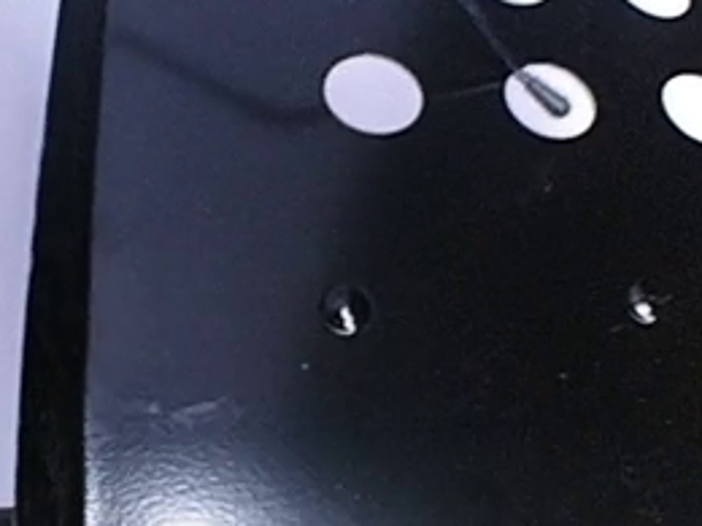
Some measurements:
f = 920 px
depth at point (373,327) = 168 millimeters
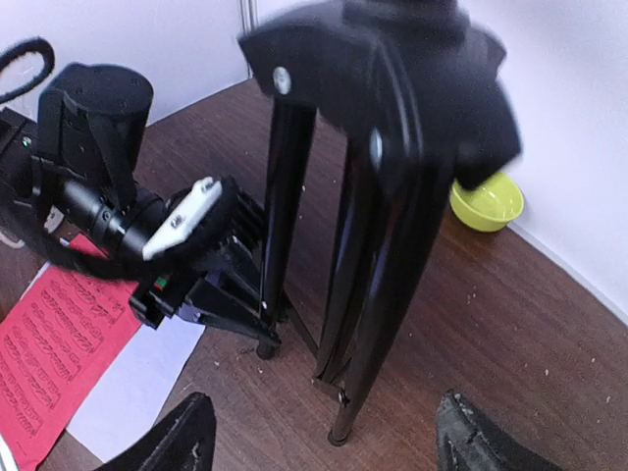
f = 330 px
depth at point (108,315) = 346 millimeters
